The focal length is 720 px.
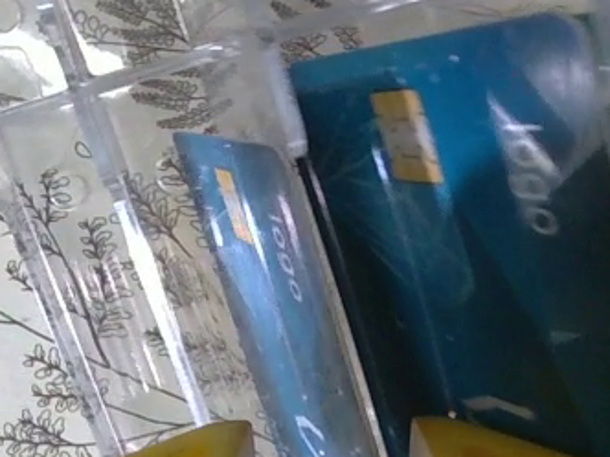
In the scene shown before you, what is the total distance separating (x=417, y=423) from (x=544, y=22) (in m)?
0.050

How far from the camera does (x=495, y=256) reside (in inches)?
3.02

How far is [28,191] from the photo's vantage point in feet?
0.484

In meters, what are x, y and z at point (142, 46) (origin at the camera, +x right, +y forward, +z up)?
(-0.033, 0.142, 0.037)

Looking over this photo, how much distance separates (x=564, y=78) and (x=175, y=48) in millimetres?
99

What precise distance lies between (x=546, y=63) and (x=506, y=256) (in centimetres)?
2.2

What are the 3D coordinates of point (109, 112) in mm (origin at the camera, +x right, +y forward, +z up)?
(-40, 145, 24)

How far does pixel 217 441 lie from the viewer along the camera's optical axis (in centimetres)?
8.4

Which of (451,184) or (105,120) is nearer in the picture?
(451,184)

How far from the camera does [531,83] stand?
0.064 m

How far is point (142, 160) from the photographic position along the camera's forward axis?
5.83 inches

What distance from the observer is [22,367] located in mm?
157

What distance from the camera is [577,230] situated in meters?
0.067

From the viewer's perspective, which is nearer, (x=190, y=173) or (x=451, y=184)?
(x=451, y=184)

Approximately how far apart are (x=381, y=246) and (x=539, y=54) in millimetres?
38

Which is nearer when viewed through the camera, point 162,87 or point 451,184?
point 451,184

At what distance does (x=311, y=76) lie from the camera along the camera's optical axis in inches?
3.60

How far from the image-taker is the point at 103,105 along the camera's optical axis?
145 millimetres

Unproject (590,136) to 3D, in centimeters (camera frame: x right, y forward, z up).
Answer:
(2.5, 6.2, 0.8)

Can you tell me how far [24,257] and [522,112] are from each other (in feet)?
0.384

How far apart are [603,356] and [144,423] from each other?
0.116 m
